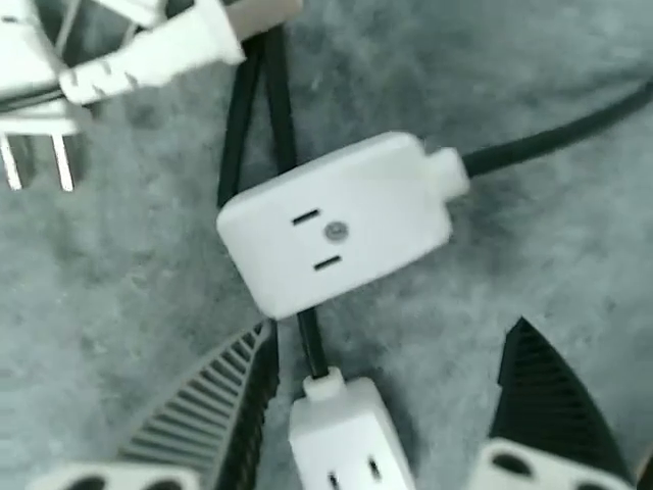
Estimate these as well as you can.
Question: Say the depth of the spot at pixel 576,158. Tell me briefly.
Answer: Roughly 12.7 cm from the viewpoint.

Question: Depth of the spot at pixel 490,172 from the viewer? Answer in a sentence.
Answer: It's about 12.7 cm away.

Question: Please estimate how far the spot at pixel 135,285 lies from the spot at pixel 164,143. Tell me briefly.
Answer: Best guess: 4.1 cm.

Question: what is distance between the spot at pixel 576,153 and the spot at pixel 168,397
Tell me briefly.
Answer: ~11.9 cm

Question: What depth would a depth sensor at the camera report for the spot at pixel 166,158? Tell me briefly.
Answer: Depth: 12.1 cm.

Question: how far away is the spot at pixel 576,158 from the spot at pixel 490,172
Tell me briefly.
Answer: 2.4 cm or so.

